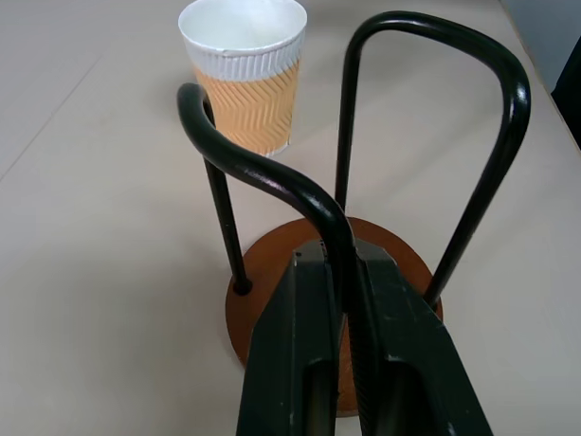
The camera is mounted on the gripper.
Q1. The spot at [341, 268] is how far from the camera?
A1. Looks like 0.080 m.

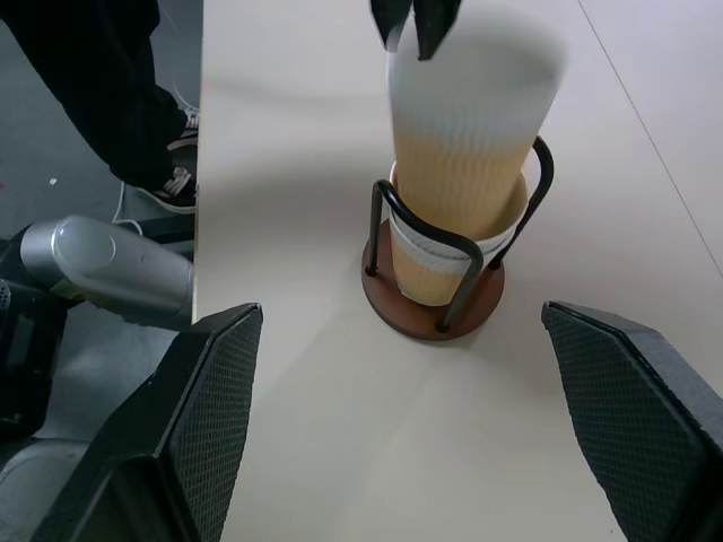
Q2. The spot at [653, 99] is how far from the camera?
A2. Looks like 0.421 m.

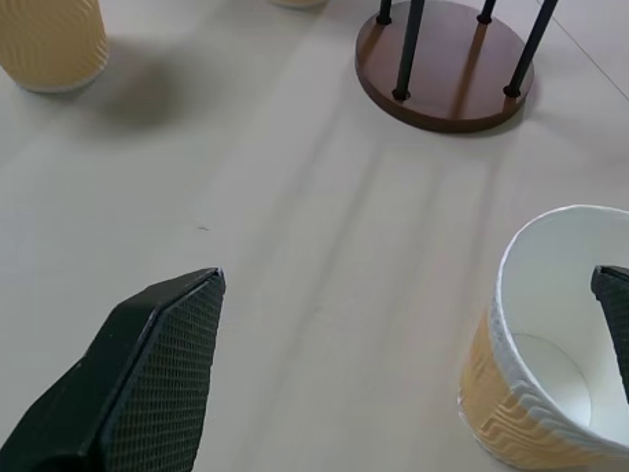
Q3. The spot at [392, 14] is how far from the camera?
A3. Looks like 0.342 m.

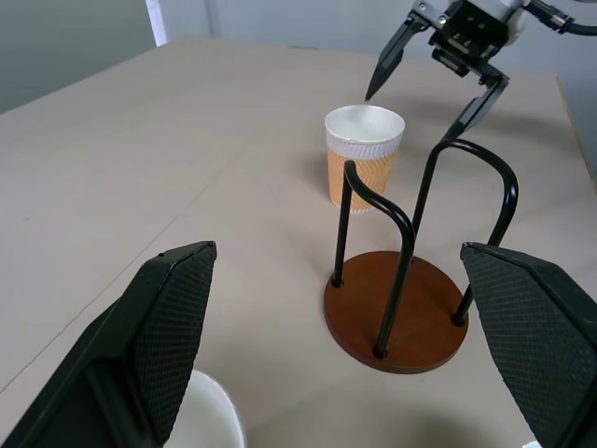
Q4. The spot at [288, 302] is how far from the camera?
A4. Looks like 0.285 m.

